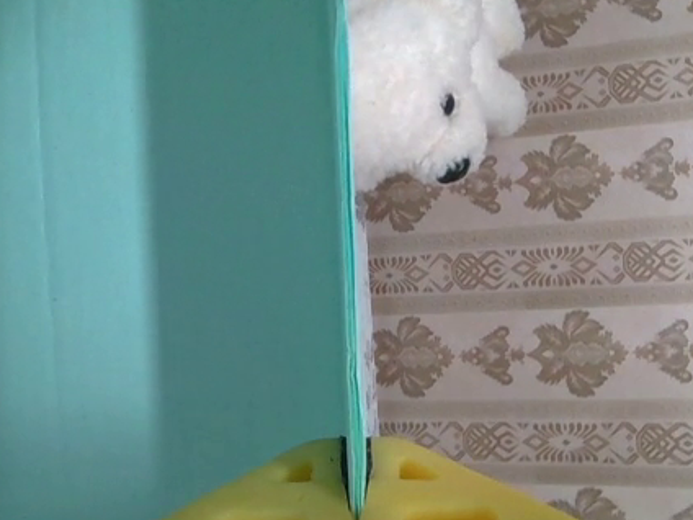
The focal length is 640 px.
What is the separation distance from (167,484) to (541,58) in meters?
0.473

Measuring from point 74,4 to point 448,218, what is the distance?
0.420 meters

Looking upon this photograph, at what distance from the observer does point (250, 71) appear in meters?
0.148

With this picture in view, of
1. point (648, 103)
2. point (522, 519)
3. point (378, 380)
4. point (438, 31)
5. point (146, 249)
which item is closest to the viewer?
point (522, 519)

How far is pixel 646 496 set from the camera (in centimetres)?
50.4

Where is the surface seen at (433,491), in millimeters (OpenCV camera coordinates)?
(10, 27, 75)

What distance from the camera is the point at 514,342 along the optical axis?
0.529m

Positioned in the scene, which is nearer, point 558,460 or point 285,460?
point 285,460

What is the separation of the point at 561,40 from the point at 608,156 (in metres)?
0.102

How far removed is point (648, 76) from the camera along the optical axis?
1.623ft

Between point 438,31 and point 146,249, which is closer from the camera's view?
point 146,249

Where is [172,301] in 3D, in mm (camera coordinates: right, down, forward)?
(-40, 9, 147)

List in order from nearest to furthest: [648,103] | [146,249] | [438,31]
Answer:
[146,249] < [438,31] < [648,103]

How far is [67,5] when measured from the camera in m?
0.149

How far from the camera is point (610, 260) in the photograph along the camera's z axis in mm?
507

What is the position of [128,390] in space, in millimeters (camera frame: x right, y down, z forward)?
(-51, 30, 149)

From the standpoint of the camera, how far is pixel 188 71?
150 mm

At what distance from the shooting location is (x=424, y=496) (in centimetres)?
7.4

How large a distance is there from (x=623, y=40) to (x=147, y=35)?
0.457 metres

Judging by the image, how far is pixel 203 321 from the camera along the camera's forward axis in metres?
0.146

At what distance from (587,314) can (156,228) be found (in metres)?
0.438

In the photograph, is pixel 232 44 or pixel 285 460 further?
pixel 232 44

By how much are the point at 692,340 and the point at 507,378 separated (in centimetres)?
14.4
